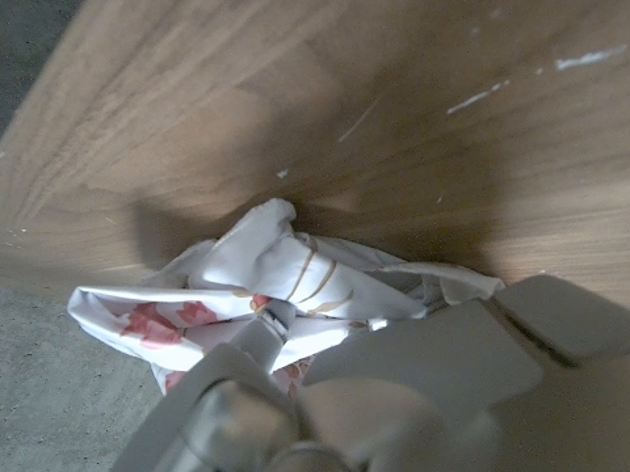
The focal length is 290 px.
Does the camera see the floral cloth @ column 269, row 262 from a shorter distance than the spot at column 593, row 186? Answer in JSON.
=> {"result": false}
